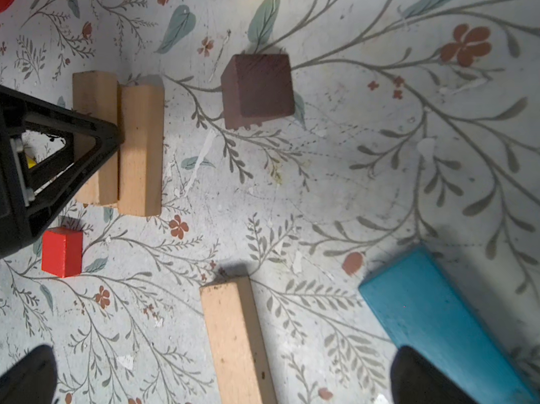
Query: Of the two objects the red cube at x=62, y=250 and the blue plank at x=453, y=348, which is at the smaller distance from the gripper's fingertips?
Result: blue plank
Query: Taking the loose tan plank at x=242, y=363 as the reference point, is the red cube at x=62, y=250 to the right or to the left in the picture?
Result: left
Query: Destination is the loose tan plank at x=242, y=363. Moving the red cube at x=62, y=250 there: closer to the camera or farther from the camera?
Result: closer
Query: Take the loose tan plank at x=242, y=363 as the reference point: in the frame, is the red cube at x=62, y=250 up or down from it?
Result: up
